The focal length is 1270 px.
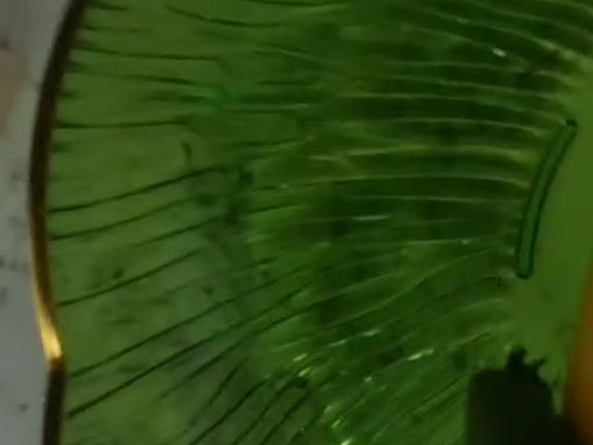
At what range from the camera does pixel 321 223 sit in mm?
216

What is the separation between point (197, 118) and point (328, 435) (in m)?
0.058

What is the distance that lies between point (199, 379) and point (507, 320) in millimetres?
53

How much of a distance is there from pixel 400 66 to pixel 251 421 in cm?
6.4

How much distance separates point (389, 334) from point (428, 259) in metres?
0.014

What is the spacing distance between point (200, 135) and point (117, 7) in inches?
0.99

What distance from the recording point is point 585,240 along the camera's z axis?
21.8 centimetres

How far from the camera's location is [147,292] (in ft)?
0.670

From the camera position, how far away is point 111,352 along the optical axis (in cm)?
20.2

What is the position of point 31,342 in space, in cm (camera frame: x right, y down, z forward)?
(-5.0, 2.3, 23.9)

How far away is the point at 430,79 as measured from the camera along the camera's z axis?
21.5 centimetres

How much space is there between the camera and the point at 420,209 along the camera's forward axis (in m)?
0.219

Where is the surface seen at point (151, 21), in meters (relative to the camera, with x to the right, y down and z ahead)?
(-0.022, -0.031, 0.193)

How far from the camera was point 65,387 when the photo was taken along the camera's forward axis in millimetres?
197

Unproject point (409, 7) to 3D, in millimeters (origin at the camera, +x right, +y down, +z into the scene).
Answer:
(19, -35, 211)

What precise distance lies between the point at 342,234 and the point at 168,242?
0.102 ft

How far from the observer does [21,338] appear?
0.239 metres

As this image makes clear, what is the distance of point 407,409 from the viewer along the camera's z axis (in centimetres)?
21.9
